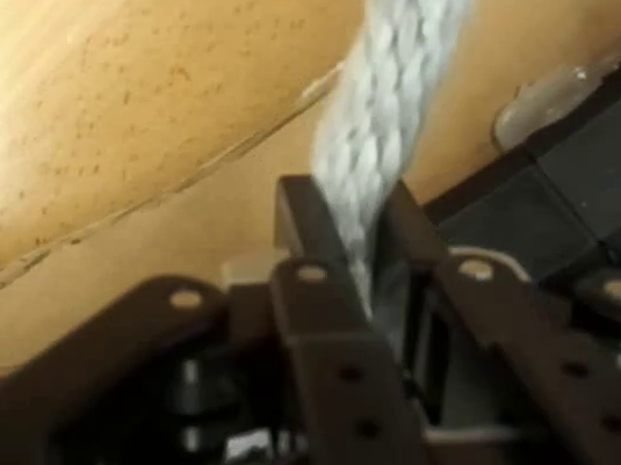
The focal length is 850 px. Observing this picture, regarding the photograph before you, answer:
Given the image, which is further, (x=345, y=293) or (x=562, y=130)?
(x=562, y=130)

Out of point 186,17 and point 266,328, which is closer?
point 266,328

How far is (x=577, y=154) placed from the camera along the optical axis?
199mm

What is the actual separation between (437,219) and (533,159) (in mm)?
26

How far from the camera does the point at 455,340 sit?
0.399ft

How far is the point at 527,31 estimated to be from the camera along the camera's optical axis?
0.683 feet

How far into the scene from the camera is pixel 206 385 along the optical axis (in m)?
0.120

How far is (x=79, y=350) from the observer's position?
0.105 m

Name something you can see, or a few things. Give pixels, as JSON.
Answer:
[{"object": "braided greyish-white rope", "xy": [413, 28]}]

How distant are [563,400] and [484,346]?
0.052 feet

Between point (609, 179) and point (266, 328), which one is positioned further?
point (609, 179)

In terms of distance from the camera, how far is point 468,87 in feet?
0.701

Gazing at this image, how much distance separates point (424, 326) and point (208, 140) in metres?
0.154

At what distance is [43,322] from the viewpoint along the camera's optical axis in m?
0.248

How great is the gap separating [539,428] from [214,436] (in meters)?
0.049

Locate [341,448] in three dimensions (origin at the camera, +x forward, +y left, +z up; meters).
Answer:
(0.084, -0.003, -0.021)

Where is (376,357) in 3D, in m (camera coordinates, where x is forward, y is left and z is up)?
(0.100, -0.007, -0.014)

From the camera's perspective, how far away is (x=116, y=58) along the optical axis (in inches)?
10.57
